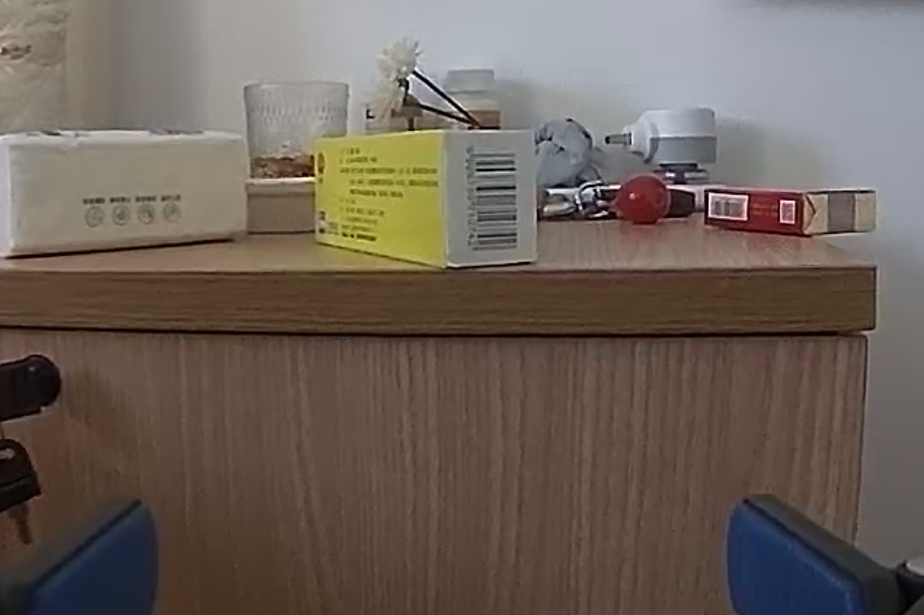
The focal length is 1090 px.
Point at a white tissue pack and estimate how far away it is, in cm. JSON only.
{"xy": [48, 191], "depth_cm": 49.1}
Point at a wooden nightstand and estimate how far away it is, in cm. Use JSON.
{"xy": [444, 506], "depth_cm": 42.8}
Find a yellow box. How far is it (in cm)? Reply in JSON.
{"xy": [437, 198], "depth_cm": 40.6}
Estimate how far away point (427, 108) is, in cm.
80.3
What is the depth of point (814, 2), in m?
0.82
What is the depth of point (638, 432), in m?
0.41
